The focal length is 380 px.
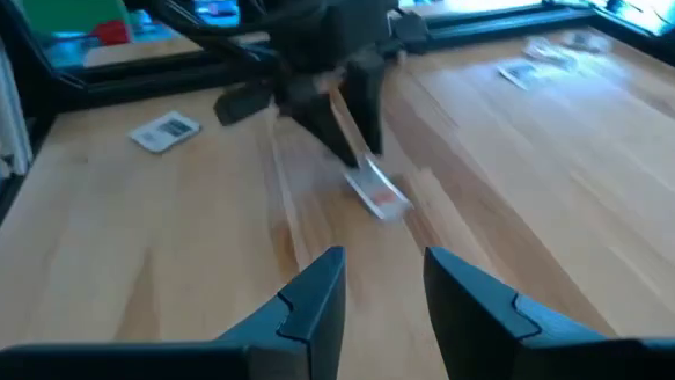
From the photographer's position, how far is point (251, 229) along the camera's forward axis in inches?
11.58

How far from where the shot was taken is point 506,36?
1.696 feet

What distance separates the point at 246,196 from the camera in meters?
0.322

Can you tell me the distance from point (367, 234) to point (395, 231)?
2.1 cm

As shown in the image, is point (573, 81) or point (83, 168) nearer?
point (83, 168)

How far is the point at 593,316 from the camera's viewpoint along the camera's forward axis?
0.223 meters

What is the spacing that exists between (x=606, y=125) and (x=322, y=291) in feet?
1.332

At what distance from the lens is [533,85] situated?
427 millimetres

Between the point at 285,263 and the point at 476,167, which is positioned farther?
the point at 476,167

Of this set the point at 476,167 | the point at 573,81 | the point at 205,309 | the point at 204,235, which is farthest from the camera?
the point at 573,81

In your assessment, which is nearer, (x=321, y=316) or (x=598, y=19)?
(x=321, y=316)

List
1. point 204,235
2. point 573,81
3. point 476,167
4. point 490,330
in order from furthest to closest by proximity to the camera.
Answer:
1. point 573,81
2. point 476,167
3. point 204,235
4. point 490,330

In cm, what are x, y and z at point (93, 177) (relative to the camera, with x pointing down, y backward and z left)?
(-1.1, -35.2, 22.3)

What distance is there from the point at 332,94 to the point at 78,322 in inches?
9.19

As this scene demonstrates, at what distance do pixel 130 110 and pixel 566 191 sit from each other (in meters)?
0.454

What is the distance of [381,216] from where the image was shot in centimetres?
29.6

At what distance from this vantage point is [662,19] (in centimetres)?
48.0

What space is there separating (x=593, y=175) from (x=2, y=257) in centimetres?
47.7

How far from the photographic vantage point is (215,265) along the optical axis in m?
0.272

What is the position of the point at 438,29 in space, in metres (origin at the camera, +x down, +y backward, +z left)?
(-0.226, -0.524, -0.142)

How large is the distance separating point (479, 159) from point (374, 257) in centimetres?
14.7

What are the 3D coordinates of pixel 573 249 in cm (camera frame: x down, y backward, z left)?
(4.3, -26.0, -17.0)

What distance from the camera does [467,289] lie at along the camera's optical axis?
0.075 m
